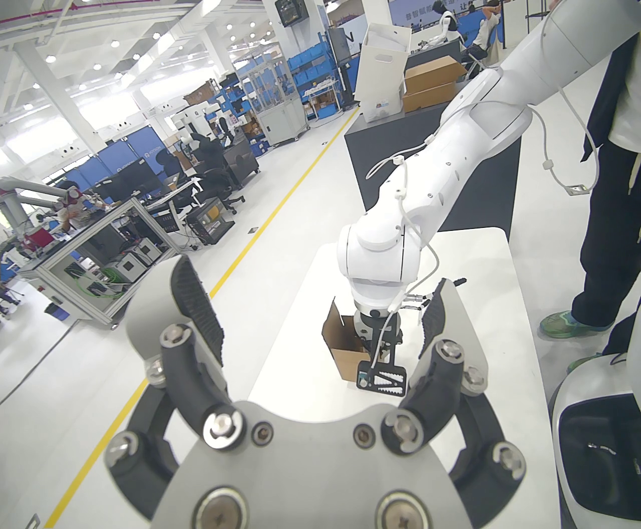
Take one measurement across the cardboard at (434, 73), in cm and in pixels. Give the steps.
True size ~ 22.1 cm
Opposite edges: (406, 83), (461, 65)
Size in pixels = sqrt((461 - 406)**2 + (83 - 65)**2) = 58 px
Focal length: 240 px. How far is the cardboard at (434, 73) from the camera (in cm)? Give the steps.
Distance = focal length * true size / size in pixels = 240 * 22.1 / 58 = 91.4 cm
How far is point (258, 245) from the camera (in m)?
2.545
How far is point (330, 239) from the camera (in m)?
2.148
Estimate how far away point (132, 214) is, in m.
2.931
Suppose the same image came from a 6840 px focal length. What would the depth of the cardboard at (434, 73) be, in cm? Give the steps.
Distance = focal length * true size / size in pixels = 6840 * 22.1 / 58 = 2606.3 cm
